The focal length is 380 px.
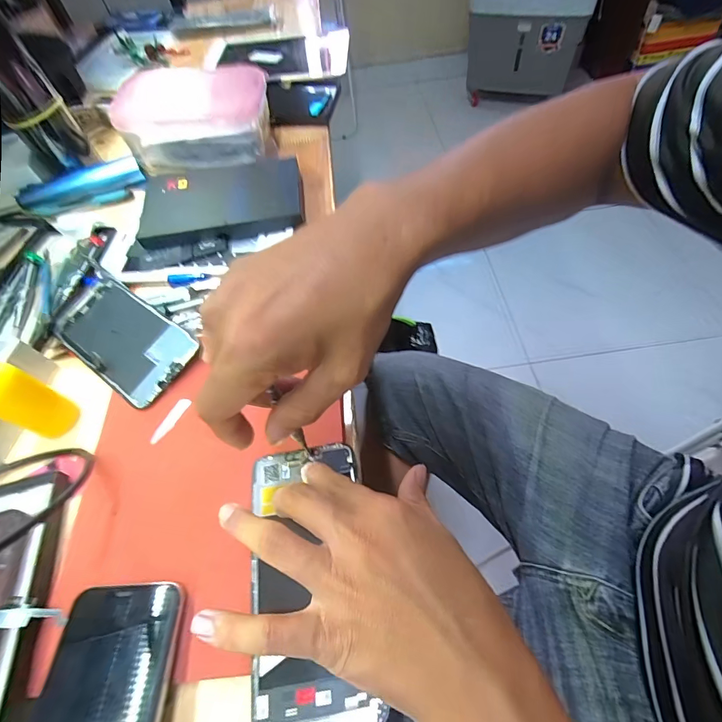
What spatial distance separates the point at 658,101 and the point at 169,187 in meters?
0.45

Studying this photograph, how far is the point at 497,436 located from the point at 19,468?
1.505 ft

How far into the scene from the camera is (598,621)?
12.40 inches

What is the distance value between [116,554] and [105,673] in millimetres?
64

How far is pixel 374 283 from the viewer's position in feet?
0.57

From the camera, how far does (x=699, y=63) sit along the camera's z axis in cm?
22.5

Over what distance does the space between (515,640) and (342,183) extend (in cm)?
181.2

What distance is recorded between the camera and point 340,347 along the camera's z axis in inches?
6.98

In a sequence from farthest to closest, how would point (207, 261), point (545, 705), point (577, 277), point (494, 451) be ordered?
point (577, 277) → point (494, 451) → point (207, 261) → point (545, 705)

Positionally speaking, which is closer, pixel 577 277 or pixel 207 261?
pixel 207 261

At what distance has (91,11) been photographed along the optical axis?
3.885 feet

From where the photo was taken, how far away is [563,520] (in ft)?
1.25

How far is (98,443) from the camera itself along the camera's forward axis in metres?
0.30

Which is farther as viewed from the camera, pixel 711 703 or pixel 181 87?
pixel 181 87

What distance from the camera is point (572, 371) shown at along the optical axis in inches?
41.90

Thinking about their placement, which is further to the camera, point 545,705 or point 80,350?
point 80,350

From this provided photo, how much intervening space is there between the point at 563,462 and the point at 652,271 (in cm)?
88.6

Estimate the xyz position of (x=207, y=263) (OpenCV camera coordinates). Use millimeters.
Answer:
(-160, -102, 403)

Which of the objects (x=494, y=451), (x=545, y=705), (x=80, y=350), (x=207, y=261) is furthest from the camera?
(x=494, y=451)

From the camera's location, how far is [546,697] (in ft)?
0.51

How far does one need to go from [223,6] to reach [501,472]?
1.00 meters

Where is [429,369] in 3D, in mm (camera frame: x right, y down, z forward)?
(97, 12, 542)

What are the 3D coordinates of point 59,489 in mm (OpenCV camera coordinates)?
(-227, 97, 292)
